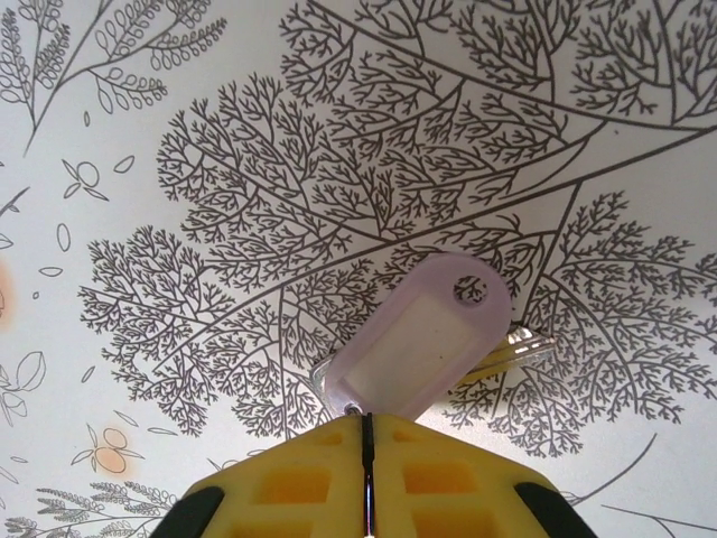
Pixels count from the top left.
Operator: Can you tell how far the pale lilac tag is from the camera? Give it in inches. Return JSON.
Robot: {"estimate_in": 3.6}
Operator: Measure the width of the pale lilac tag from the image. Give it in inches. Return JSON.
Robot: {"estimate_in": 0.9}
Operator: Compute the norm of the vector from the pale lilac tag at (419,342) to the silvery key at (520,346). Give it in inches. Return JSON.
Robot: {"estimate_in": 0.8}
